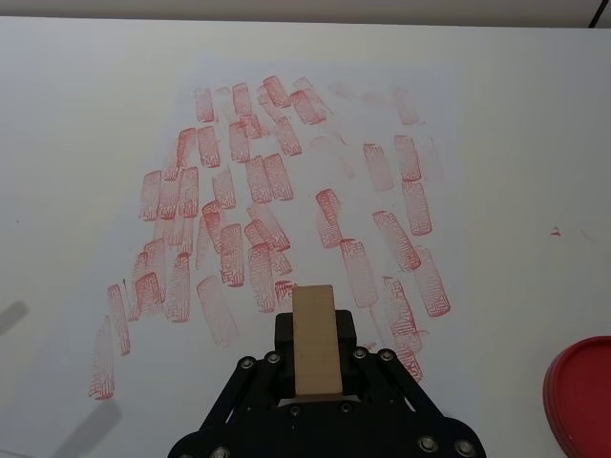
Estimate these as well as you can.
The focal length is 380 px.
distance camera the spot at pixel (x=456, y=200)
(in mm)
That's 193 mm.
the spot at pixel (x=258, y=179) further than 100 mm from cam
Yes.
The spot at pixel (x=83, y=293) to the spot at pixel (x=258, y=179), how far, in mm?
Close to 106 mm.
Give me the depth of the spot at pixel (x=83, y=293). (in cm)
That's 18.7 cm.
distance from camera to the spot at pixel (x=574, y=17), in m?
0.259 m, roughly.
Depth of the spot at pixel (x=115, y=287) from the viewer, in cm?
The depth is 18.7 cm.
